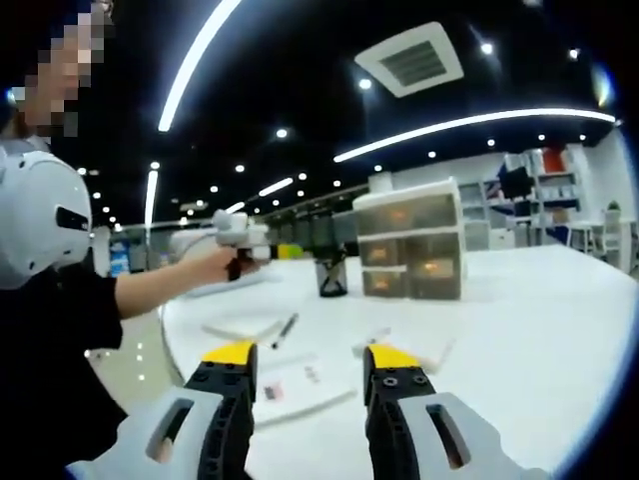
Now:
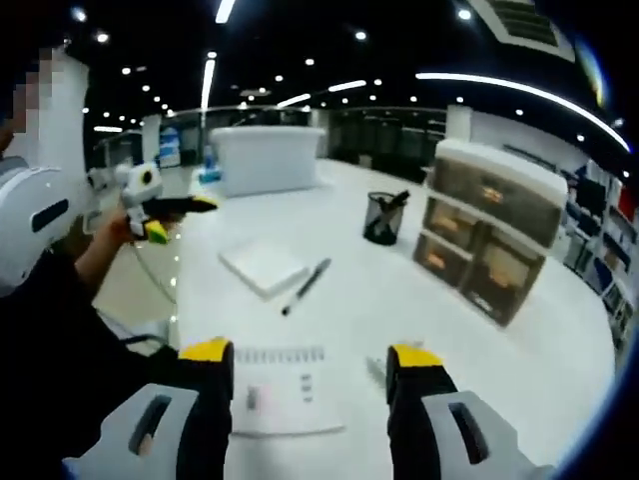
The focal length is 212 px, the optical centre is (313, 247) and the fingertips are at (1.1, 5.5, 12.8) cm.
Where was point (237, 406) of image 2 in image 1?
[259, 399]
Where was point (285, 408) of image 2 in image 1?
[298, 391]
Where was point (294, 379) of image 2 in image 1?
[300, 371]
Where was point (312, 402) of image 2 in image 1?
[320, 381]
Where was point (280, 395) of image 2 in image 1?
[291, 385]
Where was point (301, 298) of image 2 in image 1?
[285, 336]
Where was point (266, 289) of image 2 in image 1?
[253, 335]
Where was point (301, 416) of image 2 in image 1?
[314, 393]
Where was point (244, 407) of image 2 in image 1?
[262, 399]
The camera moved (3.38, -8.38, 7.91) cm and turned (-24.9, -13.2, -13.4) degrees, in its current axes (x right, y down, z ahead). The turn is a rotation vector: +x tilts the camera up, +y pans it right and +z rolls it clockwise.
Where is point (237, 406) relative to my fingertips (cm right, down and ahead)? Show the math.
Same point in image 1: (259, 399)
Lens distortion: too large to triangulate
Depth ≈ 13.7 cm
Right of the camera ≈ -6.6 cm
Down from the camera ≈ 13.9 cm
Offset = (right, down, depth) − fingertips = (-6.6, 13.9, 13.7) − (1.1, 5.5, 12.8) = (-7.7, 8.4, 0.9) cm
Between the fingers? no
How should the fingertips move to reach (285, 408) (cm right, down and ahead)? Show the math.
Same point in image 1: (298, 391)
Lens distortion: too large to triangulate
Depth ≈ 14.2 cm
Right of the camera ≈ -2.4 cm
Down from the camera ≈ 13.8 cm
Offset = (right, down, depth) − fingertips = (-2.4, 13.8, 14.2) − (1.1, 5.5, 12.8) = (-3.5, 8.3, 1.4) cm
Between the fingers? no
